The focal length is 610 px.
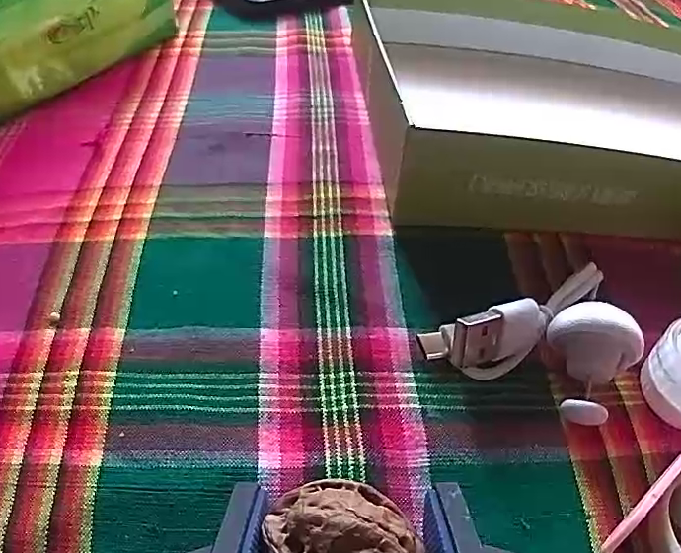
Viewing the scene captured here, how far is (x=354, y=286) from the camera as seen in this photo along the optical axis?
0.17 metres

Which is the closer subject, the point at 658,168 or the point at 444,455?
the point at 444,455

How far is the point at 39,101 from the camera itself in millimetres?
236

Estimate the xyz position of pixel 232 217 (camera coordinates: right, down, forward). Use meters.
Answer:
(-0.034, -0.019, 0.191)

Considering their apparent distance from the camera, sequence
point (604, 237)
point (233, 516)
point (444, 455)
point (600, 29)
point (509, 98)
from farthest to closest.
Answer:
point (600, 29) > point (509, 98) > point (604, 237) > point (444, 455) > point (233, 516)

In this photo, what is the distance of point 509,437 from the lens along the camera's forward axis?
141mm

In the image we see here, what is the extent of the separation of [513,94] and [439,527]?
0.722 ft

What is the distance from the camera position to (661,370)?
5.63 inches

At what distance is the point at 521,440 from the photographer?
14.1cm

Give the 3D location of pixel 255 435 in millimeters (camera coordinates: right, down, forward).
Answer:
(-20, 37, 137)

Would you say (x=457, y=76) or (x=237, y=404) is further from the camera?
(x=457, y=76)

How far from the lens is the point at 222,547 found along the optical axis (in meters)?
0.09

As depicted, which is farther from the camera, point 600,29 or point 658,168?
point 600,29

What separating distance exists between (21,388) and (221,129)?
0.13 meters

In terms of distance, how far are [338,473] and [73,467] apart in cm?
6.2

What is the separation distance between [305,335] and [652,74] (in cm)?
27.0

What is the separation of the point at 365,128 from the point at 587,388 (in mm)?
132

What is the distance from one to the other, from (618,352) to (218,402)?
101 millimetres

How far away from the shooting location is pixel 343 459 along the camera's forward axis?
0.13 metres

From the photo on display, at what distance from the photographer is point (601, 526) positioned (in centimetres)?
12.5

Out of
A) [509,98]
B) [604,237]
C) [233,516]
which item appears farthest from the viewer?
[509,98]

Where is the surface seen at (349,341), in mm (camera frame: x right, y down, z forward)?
(2, 17, 159)

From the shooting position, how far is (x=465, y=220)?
18.9 cm
